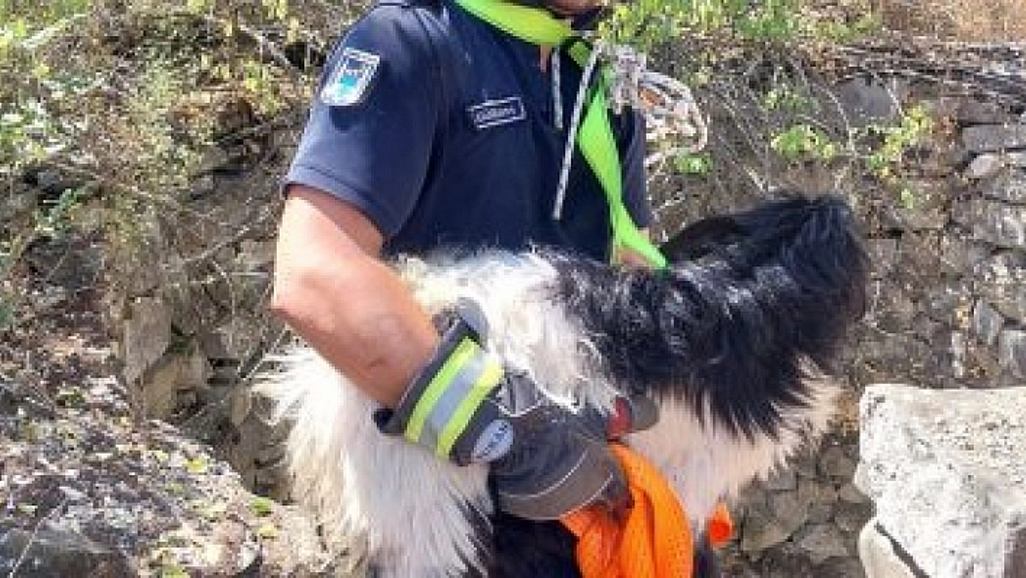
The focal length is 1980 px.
the glove cuff at column 452, row 397 major axis length: 14 cm
distance the short sleeve at column 373, row 118 to the black and gray glove at column 512, row 429: 32 cm
grip width for the black and gray glove at column 512, row 429: 11 cm
range to the short sleeve at column 373, row 118: 186 cm
